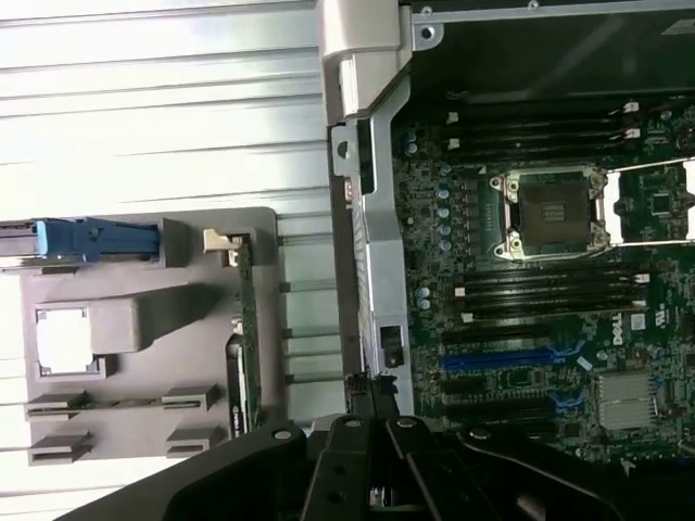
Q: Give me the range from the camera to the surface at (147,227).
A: 312 millimeters.
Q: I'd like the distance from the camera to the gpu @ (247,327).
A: 294 millimeters.
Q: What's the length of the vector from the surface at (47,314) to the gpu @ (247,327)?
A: 185 millimeters.
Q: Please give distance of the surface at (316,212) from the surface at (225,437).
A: 209 millimeters.
